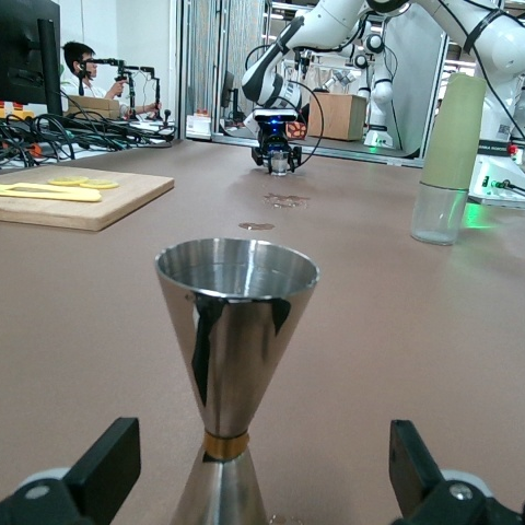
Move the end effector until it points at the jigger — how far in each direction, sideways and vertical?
Left 0.3 inches / up 2.2 inches
